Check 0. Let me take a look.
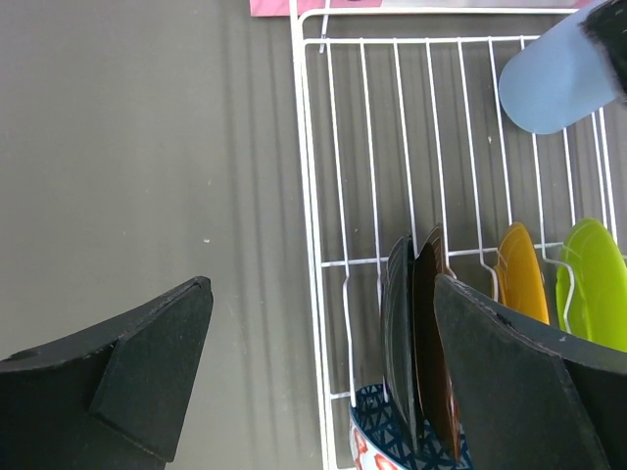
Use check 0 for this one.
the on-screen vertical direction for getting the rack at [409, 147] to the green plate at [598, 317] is down
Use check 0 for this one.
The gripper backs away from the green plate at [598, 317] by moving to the left.
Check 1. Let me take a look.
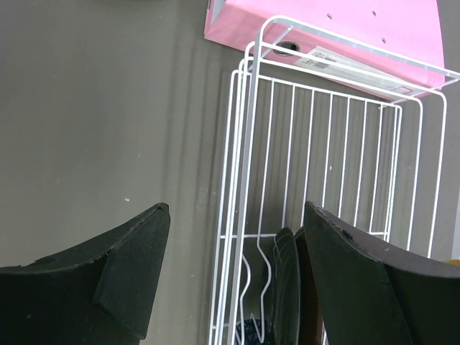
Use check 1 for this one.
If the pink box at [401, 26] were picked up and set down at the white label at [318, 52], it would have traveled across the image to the left.
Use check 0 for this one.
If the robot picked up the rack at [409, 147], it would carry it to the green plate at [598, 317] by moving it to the right in the frame.
